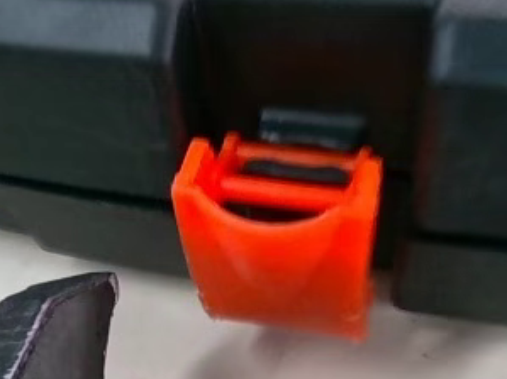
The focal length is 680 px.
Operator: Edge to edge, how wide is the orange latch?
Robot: 2.6 cm
